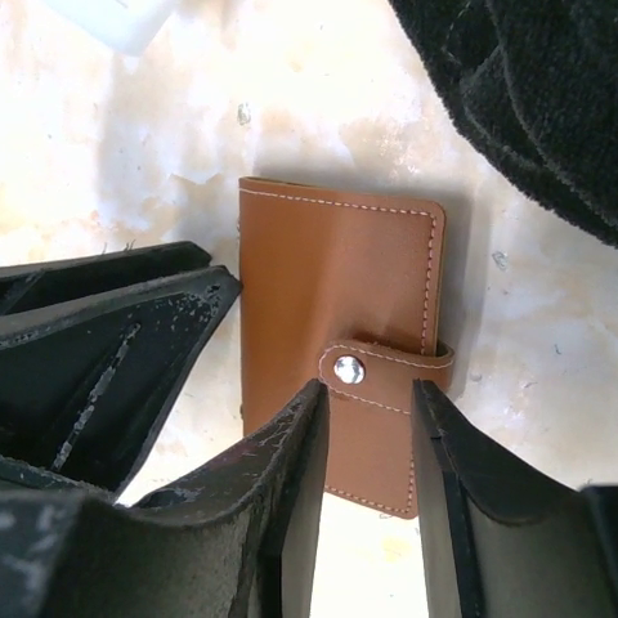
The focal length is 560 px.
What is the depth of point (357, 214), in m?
0.169
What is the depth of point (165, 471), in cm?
27.4
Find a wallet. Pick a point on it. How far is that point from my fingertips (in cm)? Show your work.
Where the fingertips would meet: at (372, 389), depth ≈ 14.9 cm
Wallet: at (339, 247), depth ≈ 17.4 cm
Forward = object depth - fingertip depth = 17.4 - 14.9 = 2.5 cm
Right of the fingertips ≈ -1.1 cm
Down from the fingertips ≈ -4.1 cm
Total distance = √(forward² + right² + down²) = √(2.5² + (-1.1)² + (-4.1)²) = 4.9 cm
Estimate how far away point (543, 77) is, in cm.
9.1
